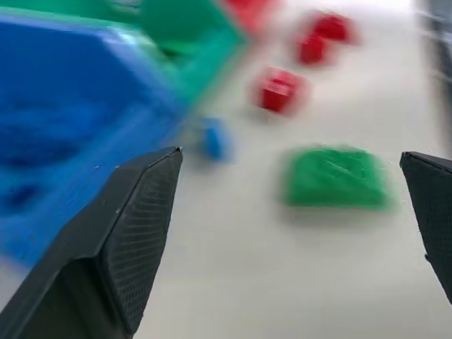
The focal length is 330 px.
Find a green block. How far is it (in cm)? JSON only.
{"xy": [336, 177], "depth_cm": 19.0}
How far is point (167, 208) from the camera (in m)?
0.088
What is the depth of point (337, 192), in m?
0.187
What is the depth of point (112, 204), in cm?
6.4
